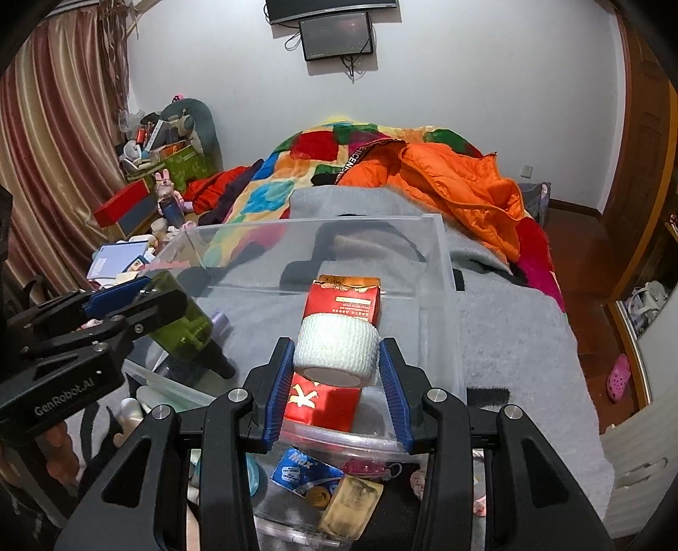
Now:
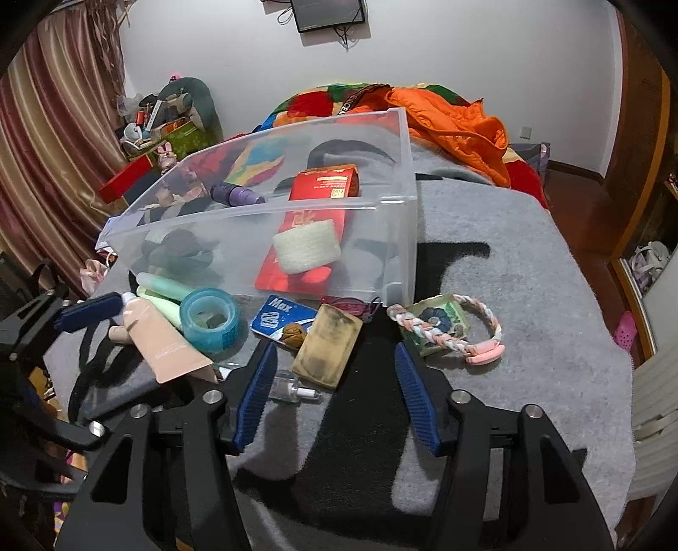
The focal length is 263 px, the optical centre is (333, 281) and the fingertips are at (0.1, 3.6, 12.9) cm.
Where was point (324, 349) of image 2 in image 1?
[348, 515]
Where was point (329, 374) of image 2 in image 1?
[353, 532]
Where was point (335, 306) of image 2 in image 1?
[359, 471]
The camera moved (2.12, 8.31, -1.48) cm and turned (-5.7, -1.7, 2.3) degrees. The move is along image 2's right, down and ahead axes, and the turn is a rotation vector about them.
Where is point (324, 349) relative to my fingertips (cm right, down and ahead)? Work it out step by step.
Match in image 1: (348, 515)
Lens distortion: too large to triangulate
Depth ~ 12.8 cm
Right of the camera = (x - centre x) * depth / focal length = (324 - 333) * 12.8 / 263 = -0.4 cm
Down from the camera = (y - centre y) * depth / focal length = (349 - 281) * 12.8 / 263 = 3.3 cm
Offset = (right, down, depth) - fingertips = (-0.4, 3.3, 12.8) - (0.1, 3.6, 12.9) = (-0.5, -0.3, -0.1) cm
Would the fingertips close on that exact spot? yes
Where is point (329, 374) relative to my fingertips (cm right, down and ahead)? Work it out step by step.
Match in image 1: (353, 532)
Lens distortion: too large to triangulate
Depth ~ 12.2 cm
Right of the camera ~ -0.2 cm
Down from the camera ~ 4.5 cm
Offset = (right, down, depth) - fingertips = (-0.2, 4.5, 12.2) - (0.1, 3.6, 12.9) = (-0.3, 0.9, -0.7) cm
Would the fingertips close on that exact spot? yes
